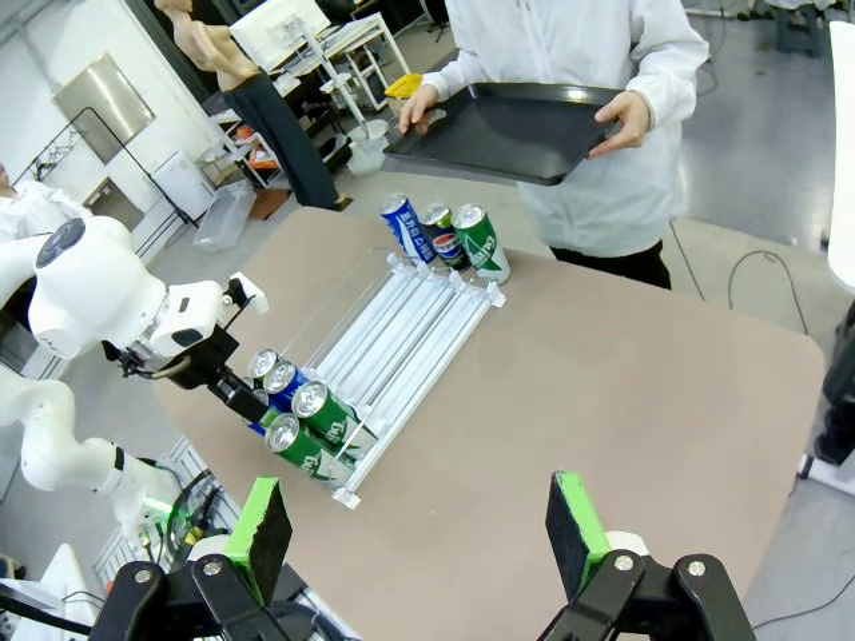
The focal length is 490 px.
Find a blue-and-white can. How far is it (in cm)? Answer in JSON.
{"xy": [398, 214], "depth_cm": 77.2}
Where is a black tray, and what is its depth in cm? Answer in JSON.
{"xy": [521, 132], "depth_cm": 64.8}
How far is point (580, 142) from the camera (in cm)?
57.6
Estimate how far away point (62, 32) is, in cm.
260.8
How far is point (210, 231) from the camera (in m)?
3.255
